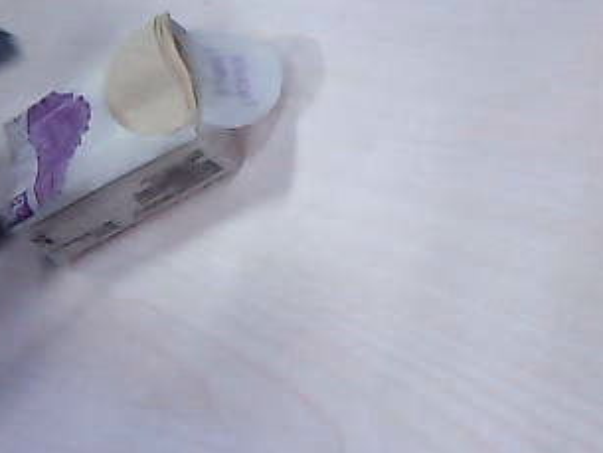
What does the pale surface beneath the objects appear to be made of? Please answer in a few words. Wood or wood-effect laminate
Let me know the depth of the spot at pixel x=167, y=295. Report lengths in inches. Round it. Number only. 11
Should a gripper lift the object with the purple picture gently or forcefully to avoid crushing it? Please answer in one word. Gently
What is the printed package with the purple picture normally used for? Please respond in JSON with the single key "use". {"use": "holding and protecting a product"}
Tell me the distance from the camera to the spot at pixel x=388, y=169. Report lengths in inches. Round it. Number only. 10
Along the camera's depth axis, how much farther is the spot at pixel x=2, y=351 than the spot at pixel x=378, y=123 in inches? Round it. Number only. 2
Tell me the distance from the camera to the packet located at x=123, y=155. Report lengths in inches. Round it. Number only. 11
